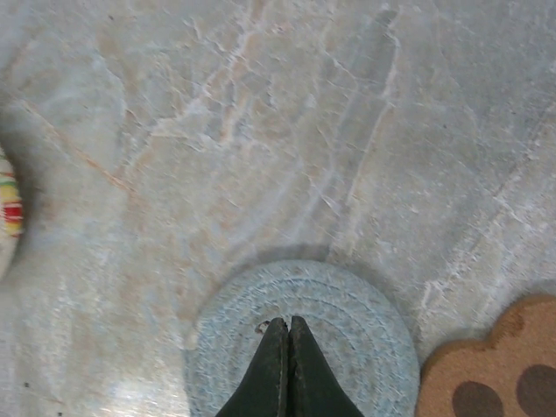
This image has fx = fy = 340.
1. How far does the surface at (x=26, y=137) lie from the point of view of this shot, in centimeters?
16.3 centimetres or so.
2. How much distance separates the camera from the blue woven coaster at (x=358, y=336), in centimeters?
Its depth is about 14.7 centimetres.
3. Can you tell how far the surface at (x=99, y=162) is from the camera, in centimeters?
The depth is 16.0 centimetres.
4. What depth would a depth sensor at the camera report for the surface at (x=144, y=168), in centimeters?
About 15.8 centimetres.
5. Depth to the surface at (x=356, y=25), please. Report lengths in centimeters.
It's about 14.3 centimetres away.
